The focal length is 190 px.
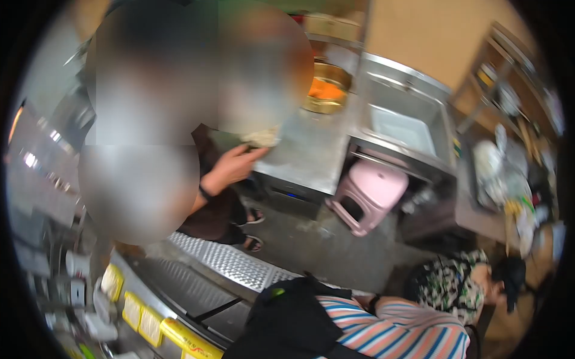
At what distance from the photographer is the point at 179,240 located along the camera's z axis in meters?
1.34

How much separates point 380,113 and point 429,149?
33.1 cm

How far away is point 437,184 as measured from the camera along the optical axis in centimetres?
73.1

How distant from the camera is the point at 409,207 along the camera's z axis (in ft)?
3.42

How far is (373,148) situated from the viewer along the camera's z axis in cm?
77.0

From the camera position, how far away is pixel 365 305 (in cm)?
43.0

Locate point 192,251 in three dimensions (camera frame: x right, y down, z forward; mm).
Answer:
(-783, 593, 1301)

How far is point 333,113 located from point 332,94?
88 millimetres

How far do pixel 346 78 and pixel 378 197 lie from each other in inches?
24.47

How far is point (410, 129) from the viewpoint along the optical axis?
808mm

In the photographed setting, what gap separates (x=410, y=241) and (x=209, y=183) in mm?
1301

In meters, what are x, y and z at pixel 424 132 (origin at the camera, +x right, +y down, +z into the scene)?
(0.744, -0.253, 0.783)

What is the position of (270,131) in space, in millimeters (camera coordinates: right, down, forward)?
(-58, -160, 609)

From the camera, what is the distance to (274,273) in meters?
1.21

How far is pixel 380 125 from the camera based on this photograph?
2.795 ft

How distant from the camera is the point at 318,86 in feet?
2.37

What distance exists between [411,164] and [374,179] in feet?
0.72
